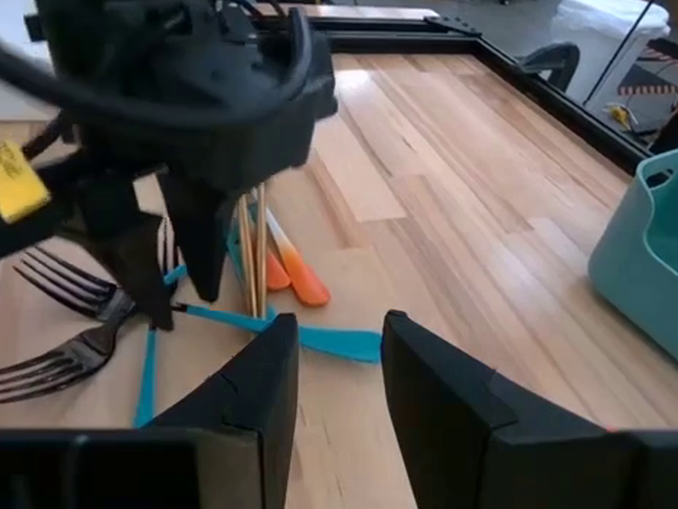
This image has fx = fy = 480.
Could you tell me how far to the left or right the teal tray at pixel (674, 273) is from the fingers in mm? A rough figure will do. right by 195
What forward advance puts the fingertips level with the teal tray in mm? A rough figure will do. Leave out the unit. 142
